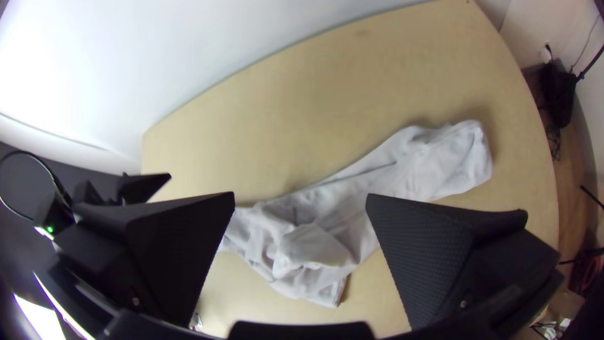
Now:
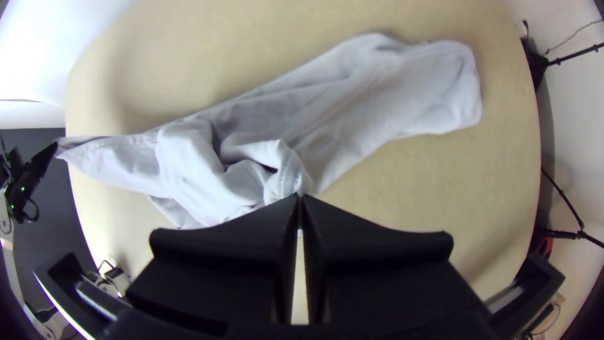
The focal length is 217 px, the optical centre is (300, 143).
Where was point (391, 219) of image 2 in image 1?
hidden
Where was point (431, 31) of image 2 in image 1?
[452, 112]
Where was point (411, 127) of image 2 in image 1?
[436, 193]
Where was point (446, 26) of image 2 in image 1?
[464, 103]
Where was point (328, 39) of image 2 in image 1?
[378, 132]
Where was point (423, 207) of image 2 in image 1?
hidden
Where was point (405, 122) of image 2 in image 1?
[432, 191]
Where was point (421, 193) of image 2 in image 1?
hidden
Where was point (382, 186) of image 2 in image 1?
hidden
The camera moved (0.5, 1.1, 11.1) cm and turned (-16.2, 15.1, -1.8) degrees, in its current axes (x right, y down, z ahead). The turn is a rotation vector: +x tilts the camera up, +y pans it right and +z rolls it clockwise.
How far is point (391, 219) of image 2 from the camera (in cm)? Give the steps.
Match in image 1: hidden, so can't triangulate
Estimated depth ≈ 24.0 cm
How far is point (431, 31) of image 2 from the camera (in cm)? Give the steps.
Match in image 1: (452, 112)
Lens distortion: too large to triangulate
Estimated depth ≈ 21.9 cm
